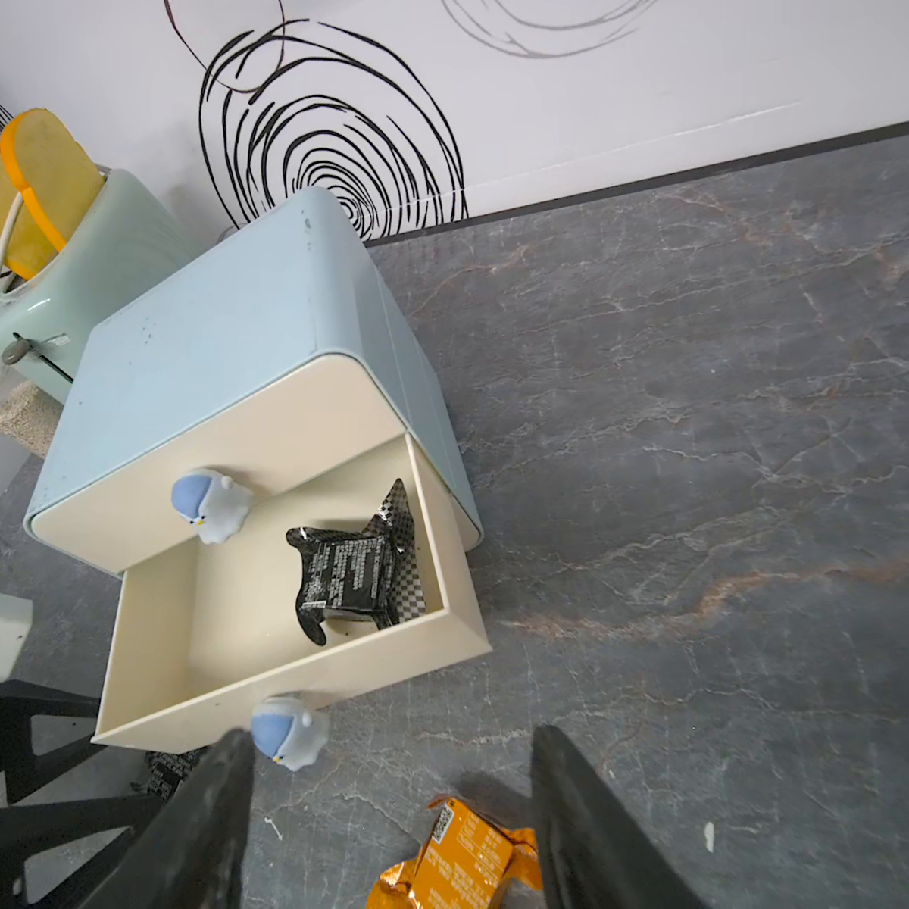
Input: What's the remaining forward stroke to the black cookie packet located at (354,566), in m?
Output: Approx. 0.129 m
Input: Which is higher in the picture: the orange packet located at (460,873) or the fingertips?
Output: The fingertips
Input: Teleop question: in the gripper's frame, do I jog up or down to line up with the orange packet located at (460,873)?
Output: Down
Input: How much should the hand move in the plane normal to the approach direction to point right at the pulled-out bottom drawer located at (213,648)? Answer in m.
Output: Left: 0.098 m / down: 0.123 m
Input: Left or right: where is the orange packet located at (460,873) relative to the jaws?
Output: Right
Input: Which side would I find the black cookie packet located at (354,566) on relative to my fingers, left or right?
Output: Left
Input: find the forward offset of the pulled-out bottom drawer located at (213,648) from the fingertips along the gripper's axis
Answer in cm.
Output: Approx. 13.8 cm
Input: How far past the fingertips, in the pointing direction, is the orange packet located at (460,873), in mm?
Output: Approx. 52 mm
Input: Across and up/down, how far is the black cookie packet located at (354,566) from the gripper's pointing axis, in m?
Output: Left: 0.019 m / down: 0.063 m
